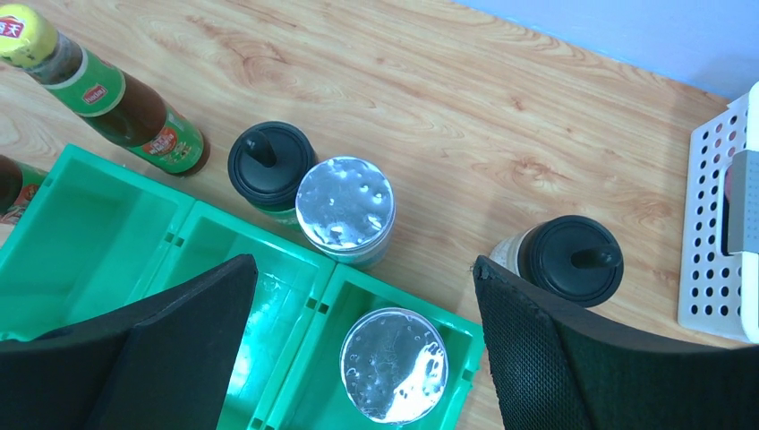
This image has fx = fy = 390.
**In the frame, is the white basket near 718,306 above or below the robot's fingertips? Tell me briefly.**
The white basket near 718,306 appears below the robot's fingertips in the frame.

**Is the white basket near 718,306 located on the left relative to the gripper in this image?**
No

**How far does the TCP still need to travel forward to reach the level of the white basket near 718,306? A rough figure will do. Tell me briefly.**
6 centimetres forward.

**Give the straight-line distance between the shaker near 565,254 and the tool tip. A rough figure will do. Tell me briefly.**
Looks like 17 centimetres.

